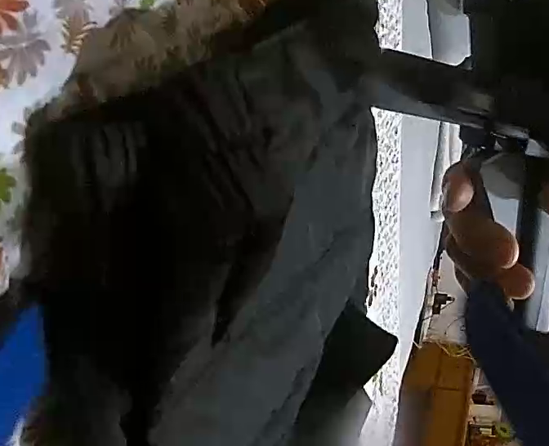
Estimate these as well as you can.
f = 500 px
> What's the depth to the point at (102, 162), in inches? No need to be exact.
Somewhere near 4in.
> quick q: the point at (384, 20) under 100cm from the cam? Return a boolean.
True
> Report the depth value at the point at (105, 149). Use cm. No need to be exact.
About 10cm.
